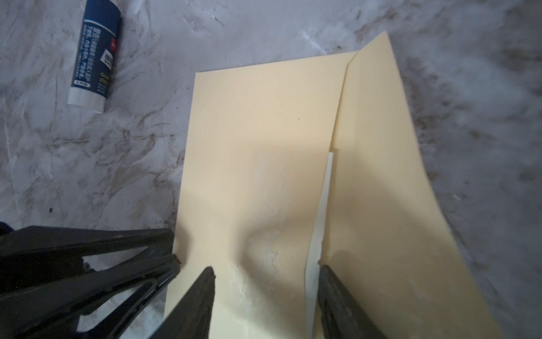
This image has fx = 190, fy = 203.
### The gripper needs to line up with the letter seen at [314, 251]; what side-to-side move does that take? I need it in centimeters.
right 2.6 centimeters

